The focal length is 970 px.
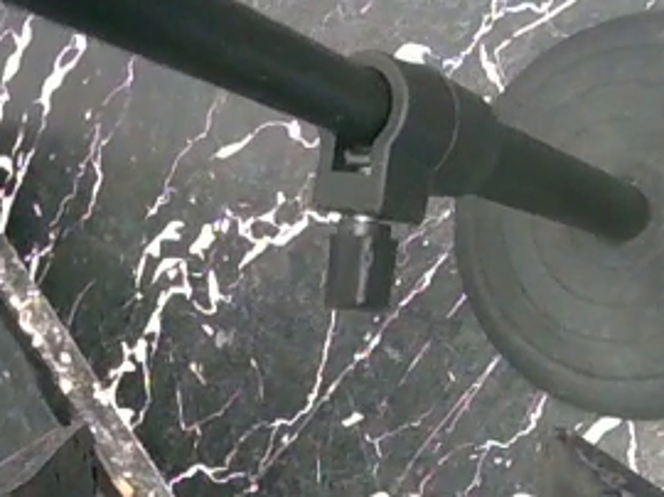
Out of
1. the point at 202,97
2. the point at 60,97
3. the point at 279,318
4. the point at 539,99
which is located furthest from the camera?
the point at 60,97

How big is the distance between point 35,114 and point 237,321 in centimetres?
16.2

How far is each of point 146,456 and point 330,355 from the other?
0.355 ft

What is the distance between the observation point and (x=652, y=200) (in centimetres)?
27.5

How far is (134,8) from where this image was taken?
0.390 ft

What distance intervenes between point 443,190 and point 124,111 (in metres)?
0.272

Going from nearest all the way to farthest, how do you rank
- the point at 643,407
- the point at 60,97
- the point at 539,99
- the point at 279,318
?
the point at 643,407
the point at 539,99
the point at 279,318
the point at 60,97

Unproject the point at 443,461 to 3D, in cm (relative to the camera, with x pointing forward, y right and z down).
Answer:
(31.8, 3.7, 7.1)

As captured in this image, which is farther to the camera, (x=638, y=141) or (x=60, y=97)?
(x=60, y=97)

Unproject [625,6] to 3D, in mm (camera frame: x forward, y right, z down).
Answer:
(292, 87, -71)

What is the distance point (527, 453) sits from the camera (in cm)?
30.0

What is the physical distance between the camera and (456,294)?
0.319 metres

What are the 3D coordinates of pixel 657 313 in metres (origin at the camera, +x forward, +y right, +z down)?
(0.275, 0.093, 0.019)

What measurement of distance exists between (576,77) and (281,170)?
4.79 inches

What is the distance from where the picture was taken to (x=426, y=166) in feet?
0.561

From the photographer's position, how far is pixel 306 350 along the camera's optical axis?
35.6 centimetres

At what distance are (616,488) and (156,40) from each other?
3.12 inches

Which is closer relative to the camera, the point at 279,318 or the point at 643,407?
the point at 643,407

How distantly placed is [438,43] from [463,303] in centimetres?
8.8

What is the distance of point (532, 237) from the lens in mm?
300

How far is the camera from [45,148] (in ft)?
1.490

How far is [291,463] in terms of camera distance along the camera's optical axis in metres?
0.356
